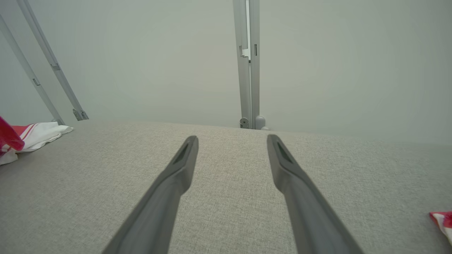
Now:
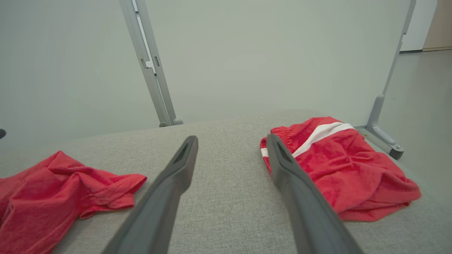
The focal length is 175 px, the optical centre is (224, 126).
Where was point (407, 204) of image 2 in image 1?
out of view
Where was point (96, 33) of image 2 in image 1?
[200, 15]
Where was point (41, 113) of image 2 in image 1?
[139, 88]
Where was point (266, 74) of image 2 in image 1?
[398, 82]
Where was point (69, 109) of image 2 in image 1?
[162, 89]
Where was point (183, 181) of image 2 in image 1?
on the gripper
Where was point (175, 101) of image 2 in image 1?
[263, 98]
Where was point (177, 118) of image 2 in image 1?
[260, 116]
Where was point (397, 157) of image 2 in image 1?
out of view
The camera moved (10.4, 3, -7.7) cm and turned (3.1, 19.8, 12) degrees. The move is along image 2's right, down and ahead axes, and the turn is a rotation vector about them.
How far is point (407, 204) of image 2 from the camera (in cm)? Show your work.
Match in image 1: out of view, so can't triangulate
Depth ≈ 19.4 cm
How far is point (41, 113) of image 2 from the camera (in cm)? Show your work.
Match in image 1: (139, 88)
Lens distortion: too large to triangulate
Depth ≈ 69.2 cm
